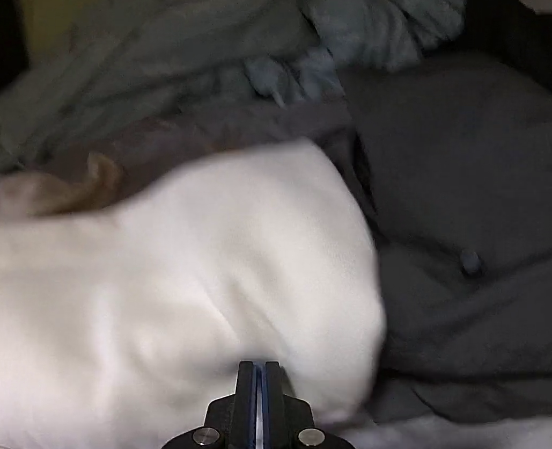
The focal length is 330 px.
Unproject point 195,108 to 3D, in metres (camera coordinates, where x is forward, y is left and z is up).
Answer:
(0.680, 0.170, 0.259)

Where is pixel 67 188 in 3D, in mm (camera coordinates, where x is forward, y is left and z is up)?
(343, 250, 54)

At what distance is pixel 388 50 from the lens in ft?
2.00

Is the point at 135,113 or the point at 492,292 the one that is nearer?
the point at 492,292

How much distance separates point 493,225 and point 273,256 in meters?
0.10

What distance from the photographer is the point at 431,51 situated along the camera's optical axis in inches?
24.44

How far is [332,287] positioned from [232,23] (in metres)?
0.63

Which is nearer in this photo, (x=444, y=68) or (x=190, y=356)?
(x=190, y=356)

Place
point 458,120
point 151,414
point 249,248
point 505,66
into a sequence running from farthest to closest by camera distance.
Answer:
1. point 505,66
2. point 458,120
3. point 249,248
4. point 151,414

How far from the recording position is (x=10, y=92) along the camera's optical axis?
627 mm

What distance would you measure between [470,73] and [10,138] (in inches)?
36.02

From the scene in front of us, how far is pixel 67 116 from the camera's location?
0.61 metres

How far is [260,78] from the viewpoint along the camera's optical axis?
2.134 ft

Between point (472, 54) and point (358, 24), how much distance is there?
0.45 metres

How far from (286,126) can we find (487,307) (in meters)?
0.45

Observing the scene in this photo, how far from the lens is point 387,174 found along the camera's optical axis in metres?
0.17

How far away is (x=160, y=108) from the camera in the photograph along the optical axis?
666mm

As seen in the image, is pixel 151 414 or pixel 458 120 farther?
pixel 458 120

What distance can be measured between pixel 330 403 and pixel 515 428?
106 mm

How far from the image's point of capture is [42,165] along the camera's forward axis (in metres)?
0.63

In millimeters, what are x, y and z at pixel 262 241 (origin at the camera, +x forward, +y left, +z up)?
(130, 5, -7)

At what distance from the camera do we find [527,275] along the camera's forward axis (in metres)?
0.10

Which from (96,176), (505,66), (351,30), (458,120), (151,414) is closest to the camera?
(151,414)
